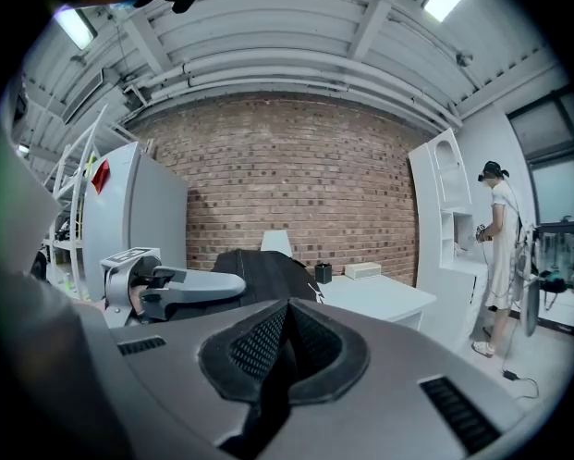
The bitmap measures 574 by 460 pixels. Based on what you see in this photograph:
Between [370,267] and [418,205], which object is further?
[418,205]

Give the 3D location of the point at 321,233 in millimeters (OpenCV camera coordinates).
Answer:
(269, 29, 1081)

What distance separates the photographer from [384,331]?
0.055 meters

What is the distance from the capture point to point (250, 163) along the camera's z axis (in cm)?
106.0

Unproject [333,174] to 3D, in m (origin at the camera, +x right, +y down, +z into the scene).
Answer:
(0.389, -0.469, 1.104)

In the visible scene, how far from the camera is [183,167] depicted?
1.018 metres

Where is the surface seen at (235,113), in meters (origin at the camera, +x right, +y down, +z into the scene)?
(-0.495, -1.110, 1.067)

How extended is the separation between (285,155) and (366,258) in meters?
1.120

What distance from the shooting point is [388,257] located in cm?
112.0

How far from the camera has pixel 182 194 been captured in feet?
2.907

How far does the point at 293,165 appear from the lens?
1083mm

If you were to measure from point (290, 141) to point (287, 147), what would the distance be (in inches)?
3.00

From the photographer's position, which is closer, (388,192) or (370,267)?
(370,267)

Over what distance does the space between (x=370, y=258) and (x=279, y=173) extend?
105.5 cm

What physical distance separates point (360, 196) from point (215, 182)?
3.987 feet

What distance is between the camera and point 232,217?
40.84 inches

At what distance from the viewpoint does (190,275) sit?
13.2cm

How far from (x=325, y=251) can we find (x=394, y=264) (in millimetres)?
735

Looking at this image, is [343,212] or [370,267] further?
[343,212]

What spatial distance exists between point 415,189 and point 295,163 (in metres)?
1.244

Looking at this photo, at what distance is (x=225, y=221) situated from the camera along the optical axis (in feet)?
3.389
